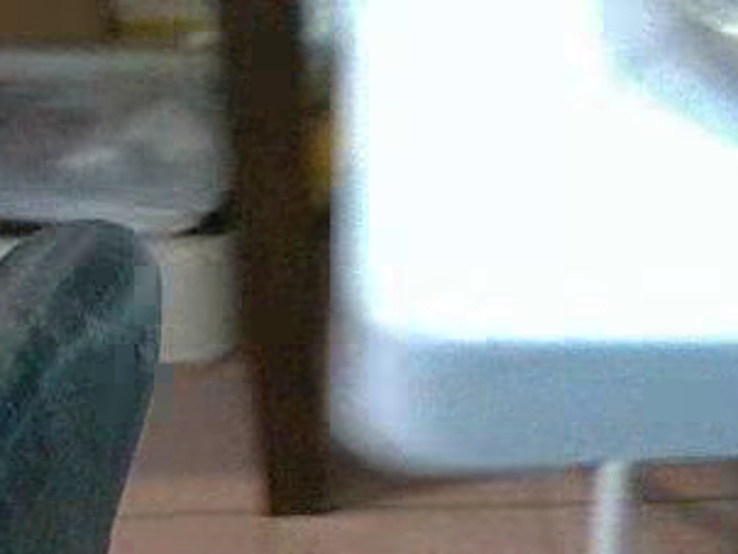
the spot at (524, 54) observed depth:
11 inches.
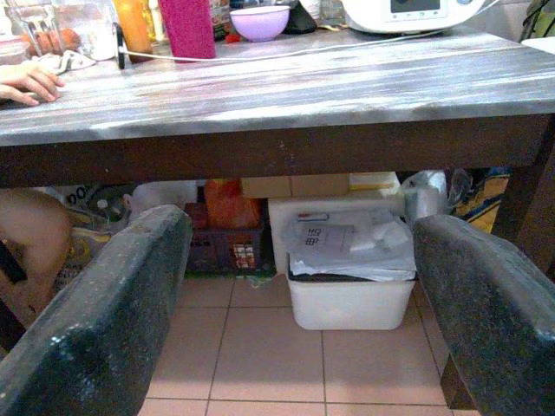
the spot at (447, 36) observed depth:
25 inches.
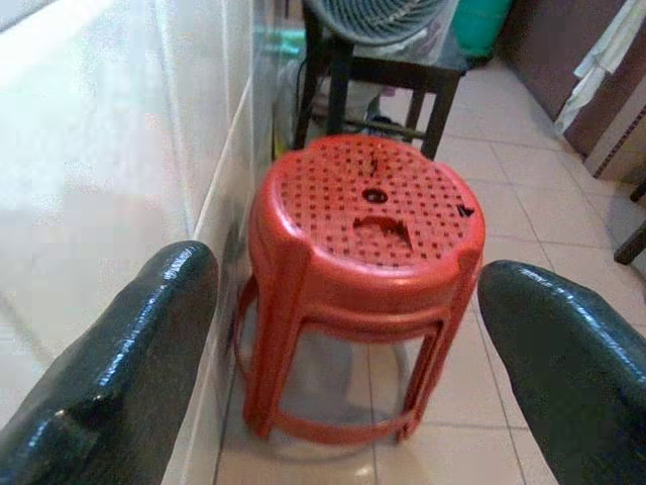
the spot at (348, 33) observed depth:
24 inches.
